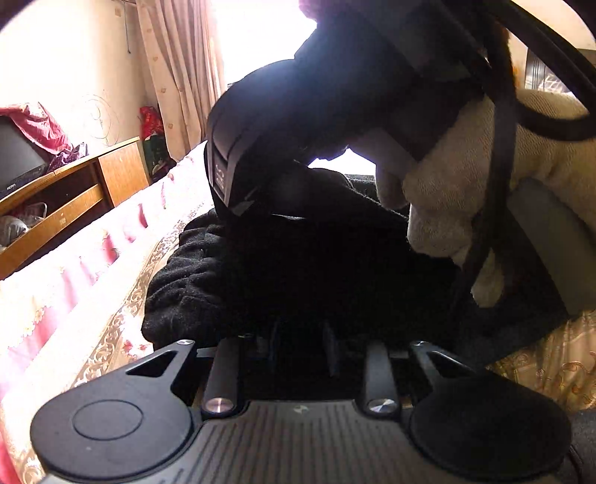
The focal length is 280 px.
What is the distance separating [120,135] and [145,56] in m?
0.806

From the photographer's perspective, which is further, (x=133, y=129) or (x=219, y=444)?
(x=133, y=129)

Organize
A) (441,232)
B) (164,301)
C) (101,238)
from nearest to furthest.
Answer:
(441,232), (164,301), (101,238)

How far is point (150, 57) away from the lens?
1536mm

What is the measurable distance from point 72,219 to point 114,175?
320 millimetres

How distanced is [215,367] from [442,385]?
0.216ft

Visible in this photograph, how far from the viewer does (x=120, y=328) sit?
181 mm

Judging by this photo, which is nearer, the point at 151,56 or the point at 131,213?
the point at 131,213

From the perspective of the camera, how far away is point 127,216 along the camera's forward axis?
408 millimetres

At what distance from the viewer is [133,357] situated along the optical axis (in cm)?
15.6

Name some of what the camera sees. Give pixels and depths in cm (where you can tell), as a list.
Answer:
- patterned bedspread (111, 335): 17.4 cm
- black pants (194, 290)

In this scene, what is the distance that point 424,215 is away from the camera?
3.49 inches

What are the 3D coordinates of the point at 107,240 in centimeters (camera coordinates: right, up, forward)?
(-28.1, 2.8, 33.1)

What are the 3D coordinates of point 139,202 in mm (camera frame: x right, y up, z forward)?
(-323, 115, 480)

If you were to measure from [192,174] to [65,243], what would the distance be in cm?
36.9

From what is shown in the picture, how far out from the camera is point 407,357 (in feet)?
0.283

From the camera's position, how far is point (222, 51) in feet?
5.416

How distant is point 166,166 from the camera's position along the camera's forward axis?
192.1 centimetres
